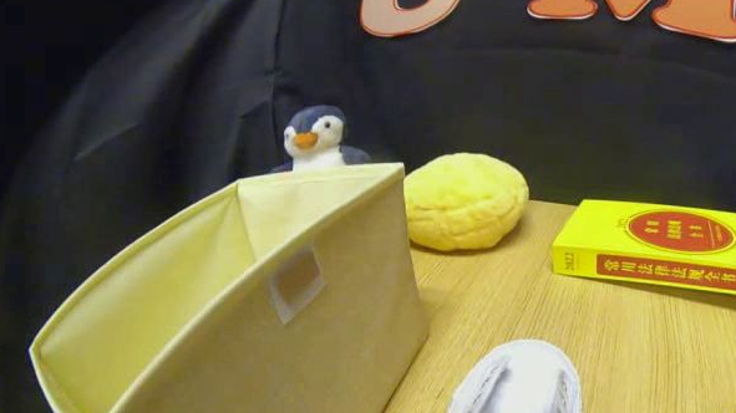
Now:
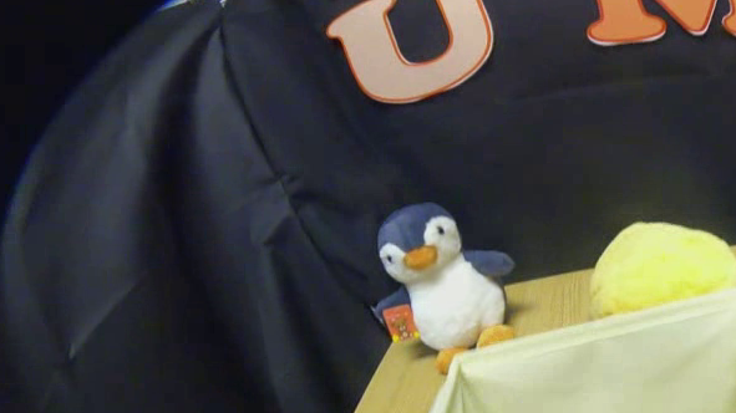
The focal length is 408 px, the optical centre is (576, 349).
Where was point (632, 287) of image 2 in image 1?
[412, 185]
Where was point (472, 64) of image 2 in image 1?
[436, 16]
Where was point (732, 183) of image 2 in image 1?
[606, 156]
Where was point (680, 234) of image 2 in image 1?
[476, 161]
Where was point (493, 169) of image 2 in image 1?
[418, 101]
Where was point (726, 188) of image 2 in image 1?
[599, 159]
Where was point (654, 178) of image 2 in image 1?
[537, 135]
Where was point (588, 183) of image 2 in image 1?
[483, 128]
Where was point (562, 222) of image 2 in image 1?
hidden
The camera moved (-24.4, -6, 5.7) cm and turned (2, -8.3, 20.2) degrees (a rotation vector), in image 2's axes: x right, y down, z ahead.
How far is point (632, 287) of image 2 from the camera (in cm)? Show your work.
Match in image 1: (412, 185)
Lens distortion: too large to triangulate
Depth by eye ≈ 39.2 cm
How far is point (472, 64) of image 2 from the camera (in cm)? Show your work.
Match in image 1: (436, 16)
Lens distortion: too large to triangulate
Depth by eye ≈ 47.2 cm
